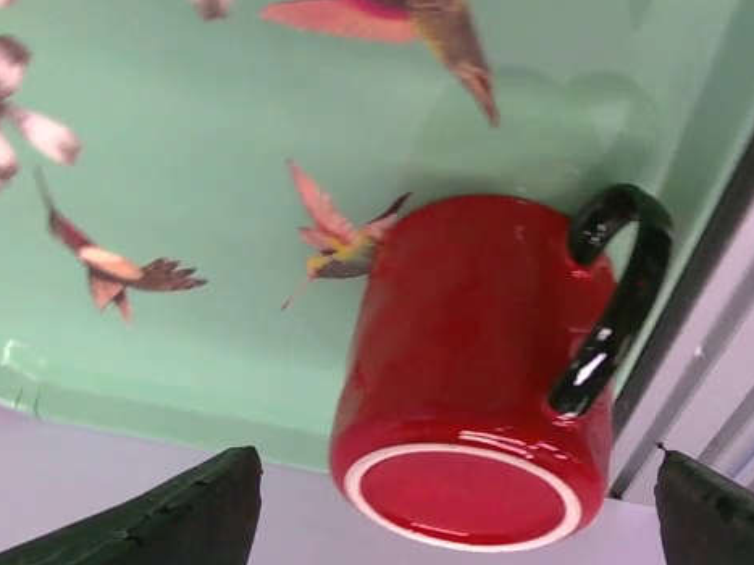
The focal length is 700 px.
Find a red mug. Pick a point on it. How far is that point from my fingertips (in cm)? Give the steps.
Where the fingertips would meet: at (454, 468), depth: about 14.9 cm
Red mug: at (472, 389), depth: about 17.8 cm
Ahead = object depth - fingertip depth = 17.8 - 14.9 = 2.9 cm
Right of the fingertips: about 0.4 cm
Down from the fingertips: about -1.6 cm
Distance = sqrt(ahead^2 + right^2 + down^2) = sqrt(2.9^2 + 0.4^2 + (-1.6)^2) = 3.3 cm
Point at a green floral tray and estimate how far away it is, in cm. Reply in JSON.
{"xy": [181, 179], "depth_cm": 23.2}
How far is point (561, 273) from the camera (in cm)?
20.6
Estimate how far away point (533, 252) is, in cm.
20.6
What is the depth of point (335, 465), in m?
0.20
